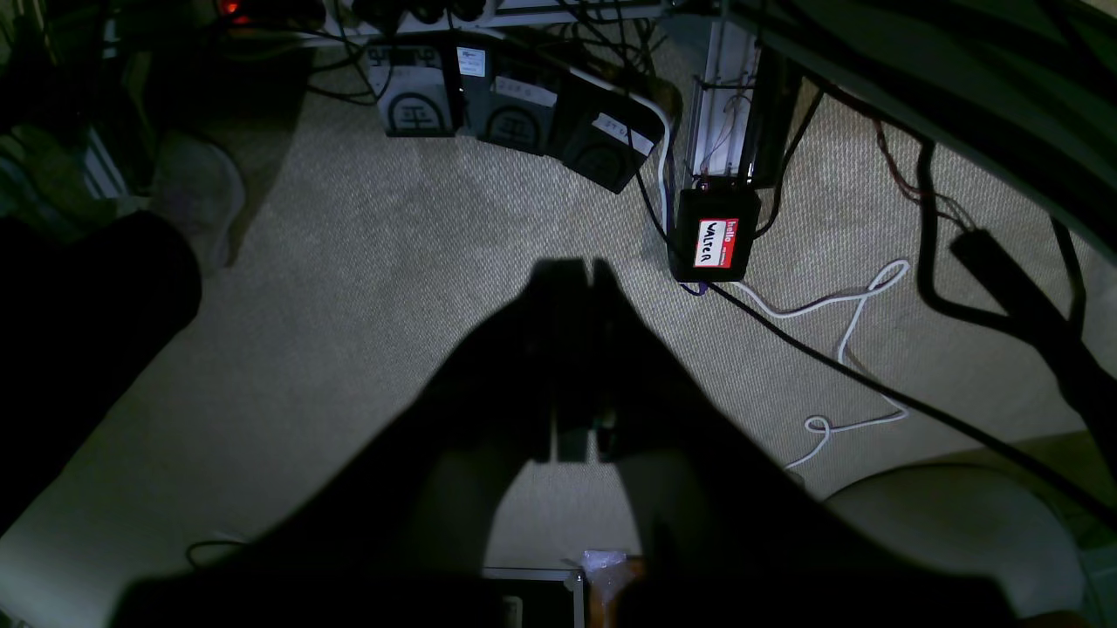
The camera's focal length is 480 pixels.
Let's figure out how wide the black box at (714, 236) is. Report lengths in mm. Approximately 98 millimeters.
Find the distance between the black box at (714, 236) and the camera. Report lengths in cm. Maybe 57.0 centimeters.
